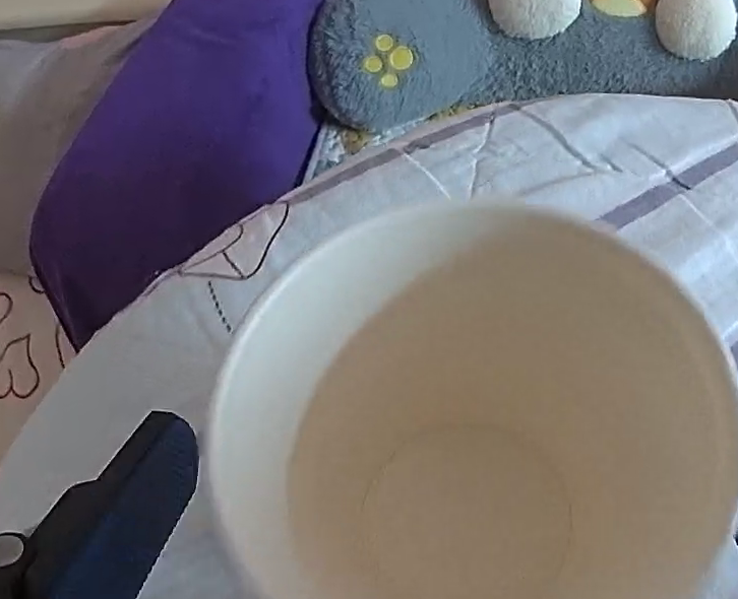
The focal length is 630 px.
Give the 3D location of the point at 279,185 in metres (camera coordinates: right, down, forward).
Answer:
(-0.084, -0.104, 0.569)

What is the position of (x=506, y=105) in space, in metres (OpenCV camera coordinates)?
(0.056, -0.080, 0.244)

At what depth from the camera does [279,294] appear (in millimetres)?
94

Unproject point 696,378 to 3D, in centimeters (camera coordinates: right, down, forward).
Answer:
(5.0, 1.3, 8.6)

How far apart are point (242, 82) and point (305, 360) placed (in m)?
0.451

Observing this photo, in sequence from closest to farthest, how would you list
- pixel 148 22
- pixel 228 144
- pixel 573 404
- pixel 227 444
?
1. pixel 227 444
2. pixel 573 404
3. pixel 228 144
4. pixel 148 22

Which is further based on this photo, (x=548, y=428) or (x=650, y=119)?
(x=650, y=119)

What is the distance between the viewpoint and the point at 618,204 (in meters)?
0.204

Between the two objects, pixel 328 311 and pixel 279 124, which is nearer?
pixel 328 311

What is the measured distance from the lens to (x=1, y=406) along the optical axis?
2.177 feet

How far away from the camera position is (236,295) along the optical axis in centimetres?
20.2

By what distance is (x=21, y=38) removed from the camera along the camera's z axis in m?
0.819

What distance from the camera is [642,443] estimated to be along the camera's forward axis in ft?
0.321

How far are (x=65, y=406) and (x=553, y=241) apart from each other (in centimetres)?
16.8

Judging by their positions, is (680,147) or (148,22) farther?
(148,22)

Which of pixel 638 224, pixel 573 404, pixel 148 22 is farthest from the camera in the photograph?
pixel 148 22

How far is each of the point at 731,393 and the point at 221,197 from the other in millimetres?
428

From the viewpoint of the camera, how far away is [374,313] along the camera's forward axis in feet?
0.350

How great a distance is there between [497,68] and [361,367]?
600mm

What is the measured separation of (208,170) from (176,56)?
132 mm

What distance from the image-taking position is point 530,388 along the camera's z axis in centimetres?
11.6

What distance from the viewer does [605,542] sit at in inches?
3.98

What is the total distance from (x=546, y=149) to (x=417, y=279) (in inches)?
5.45
